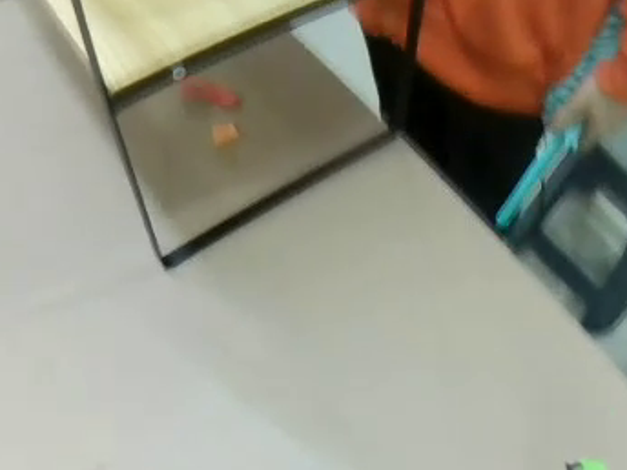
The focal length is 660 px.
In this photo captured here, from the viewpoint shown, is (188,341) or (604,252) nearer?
(188,341)

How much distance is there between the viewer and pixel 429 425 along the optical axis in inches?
14.66

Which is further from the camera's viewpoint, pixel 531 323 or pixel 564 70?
pixel 564 70

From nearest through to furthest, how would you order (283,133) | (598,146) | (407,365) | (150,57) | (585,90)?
1. (150,57)
2. (407,365)
3. (283,133)
4. (585,90)
5. (598,146)

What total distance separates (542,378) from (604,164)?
83.1cm

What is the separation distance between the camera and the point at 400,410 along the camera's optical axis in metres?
0.379

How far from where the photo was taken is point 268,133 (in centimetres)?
50.1

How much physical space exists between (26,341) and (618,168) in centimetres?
98.2

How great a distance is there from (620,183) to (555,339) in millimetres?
801

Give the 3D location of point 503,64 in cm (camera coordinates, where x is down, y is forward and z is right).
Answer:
(-18.4, 67.5, 20.1)

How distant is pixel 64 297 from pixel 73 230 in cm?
5.6

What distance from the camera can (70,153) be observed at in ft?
1.672

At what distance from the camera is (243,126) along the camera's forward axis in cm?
50.7

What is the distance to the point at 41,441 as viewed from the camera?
38.4 centimetres

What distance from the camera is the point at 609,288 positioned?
1235 millimetres

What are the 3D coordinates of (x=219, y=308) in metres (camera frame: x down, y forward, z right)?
(0.047, 0.425, -0.061)

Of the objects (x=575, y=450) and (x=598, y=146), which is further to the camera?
(x=598, y=146)

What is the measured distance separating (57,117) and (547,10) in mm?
464

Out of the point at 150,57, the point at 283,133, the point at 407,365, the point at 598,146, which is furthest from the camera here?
the point at 598,146

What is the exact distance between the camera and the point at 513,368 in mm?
386

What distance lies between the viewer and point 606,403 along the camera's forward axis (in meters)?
0.368

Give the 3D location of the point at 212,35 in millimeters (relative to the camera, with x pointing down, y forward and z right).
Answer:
(-101, 323, -51)

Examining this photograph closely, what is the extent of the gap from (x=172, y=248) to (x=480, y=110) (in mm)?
480
